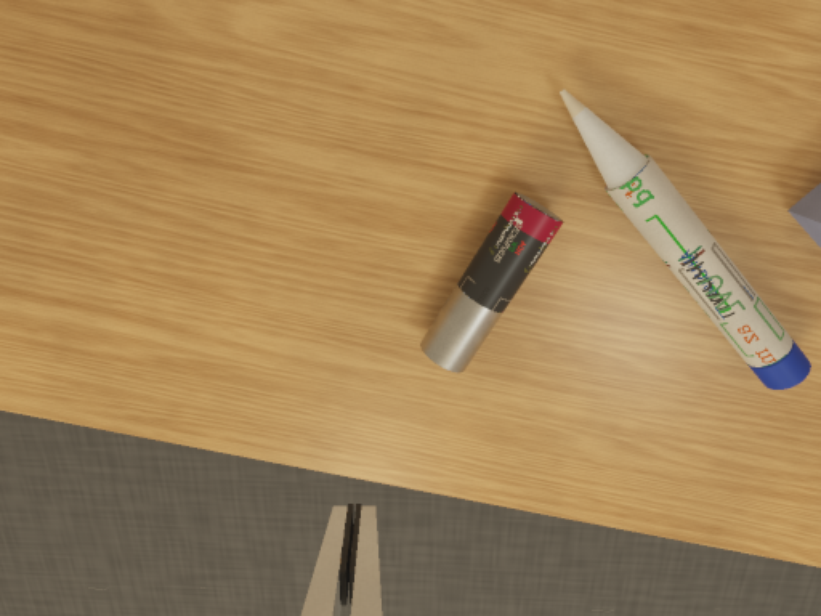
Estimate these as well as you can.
fingertip-to-battery distance = 10.5 cm
fingertips → the marker = 15.0 cm
gripper line to point [385, 302], vertical (wrist cam) = 1.1 cm up
hand lateral shift for point [385, 302] = 0.4 cm to the right
gripper tip distance to point [64, 517] = 22.7 cm
point [385, 302] approach depth from the fingertips = 11.5 cm
